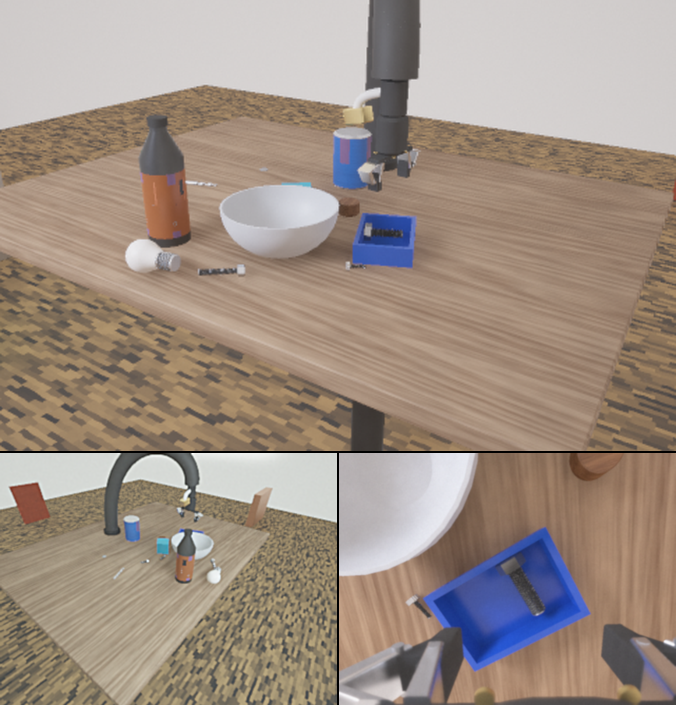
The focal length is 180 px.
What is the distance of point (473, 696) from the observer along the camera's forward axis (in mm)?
226

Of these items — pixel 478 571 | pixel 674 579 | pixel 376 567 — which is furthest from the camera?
pixel 674 579

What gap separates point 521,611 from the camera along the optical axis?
0.20 m

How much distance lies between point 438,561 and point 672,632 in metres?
0.27

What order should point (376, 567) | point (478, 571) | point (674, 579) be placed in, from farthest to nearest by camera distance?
point (674, 579) > point (478, 571) > point (376, 567)

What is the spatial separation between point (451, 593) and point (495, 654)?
0.256ft

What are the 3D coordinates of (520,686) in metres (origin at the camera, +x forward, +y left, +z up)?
(0.222, -0.016, -0.132)

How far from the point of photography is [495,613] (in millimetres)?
199

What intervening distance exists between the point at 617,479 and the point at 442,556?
0.610 feet

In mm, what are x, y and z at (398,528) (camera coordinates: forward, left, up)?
(171, 103, 48)

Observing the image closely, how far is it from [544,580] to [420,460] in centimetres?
16.3

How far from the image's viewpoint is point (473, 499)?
0.579 feet

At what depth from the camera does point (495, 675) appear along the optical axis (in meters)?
0.22

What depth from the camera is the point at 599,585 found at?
192mm

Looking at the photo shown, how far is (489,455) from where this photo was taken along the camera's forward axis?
16.8 cm

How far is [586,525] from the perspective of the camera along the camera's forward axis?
179 mm

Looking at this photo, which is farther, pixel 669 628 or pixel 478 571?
pixel 669 628

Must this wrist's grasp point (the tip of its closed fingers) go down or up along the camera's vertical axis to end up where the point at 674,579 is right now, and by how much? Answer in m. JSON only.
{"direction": "up", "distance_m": 0.033}

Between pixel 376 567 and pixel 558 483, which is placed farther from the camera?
pixel 558 483

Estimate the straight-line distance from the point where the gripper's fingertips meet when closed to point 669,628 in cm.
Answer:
20.0

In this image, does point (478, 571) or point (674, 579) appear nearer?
point (478, 571)

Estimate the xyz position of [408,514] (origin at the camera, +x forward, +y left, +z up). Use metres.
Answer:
(0.175, 0.095, 0.063)

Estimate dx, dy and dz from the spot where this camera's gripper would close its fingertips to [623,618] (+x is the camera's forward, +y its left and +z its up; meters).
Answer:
(0.106, -0.115, -0.011)

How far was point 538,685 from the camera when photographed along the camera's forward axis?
22.1 centimetres

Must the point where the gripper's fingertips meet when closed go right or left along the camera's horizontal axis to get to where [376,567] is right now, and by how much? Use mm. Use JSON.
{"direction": "left", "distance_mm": 99}

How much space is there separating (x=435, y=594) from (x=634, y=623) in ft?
0.70

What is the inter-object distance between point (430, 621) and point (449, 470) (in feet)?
0.51
